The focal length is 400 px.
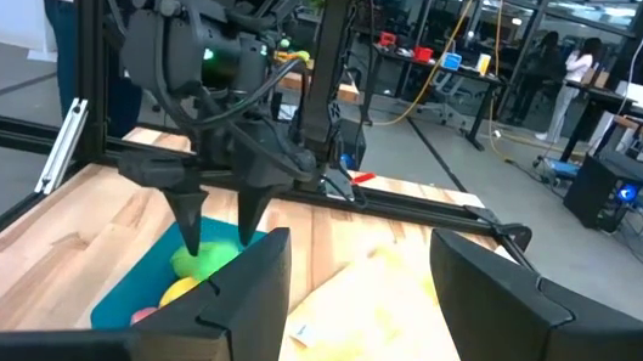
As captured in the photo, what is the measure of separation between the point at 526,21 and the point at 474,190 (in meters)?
2.325

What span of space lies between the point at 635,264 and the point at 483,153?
184.4cm

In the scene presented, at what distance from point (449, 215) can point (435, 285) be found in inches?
26.87

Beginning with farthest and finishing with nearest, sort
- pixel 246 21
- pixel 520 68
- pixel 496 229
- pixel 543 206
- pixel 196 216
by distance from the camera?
pixel 520 68 → pixel 543 206 → pixel 496 229 → pixel 196 216 → pixel 246 21

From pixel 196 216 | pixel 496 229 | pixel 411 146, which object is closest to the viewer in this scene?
pixel 196 216

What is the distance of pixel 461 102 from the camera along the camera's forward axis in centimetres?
471.9

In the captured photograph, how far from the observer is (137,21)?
0.276m

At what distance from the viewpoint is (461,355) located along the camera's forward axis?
8.9cm

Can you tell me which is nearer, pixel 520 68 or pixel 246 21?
pixel 246 21

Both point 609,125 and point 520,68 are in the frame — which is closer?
point 609,125

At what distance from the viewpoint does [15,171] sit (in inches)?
23.11

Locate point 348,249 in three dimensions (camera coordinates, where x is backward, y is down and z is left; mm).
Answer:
(-597, 104, -41)

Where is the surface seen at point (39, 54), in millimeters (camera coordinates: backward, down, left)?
(-3682, -1162, 2586)

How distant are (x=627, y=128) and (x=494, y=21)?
181.2 cm

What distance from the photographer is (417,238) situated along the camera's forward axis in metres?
0.671

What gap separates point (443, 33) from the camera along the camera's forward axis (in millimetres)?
4305

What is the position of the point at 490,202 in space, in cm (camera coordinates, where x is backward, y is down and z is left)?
(-312.0, 17.4, -135.2)

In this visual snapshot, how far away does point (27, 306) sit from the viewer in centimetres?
39.0

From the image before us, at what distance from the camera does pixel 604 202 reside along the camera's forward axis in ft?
9.826

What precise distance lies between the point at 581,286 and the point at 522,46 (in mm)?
3066

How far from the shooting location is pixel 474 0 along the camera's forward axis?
419.6 cm

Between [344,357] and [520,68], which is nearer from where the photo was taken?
[344,357]

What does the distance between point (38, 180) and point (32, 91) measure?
3004 millimetres
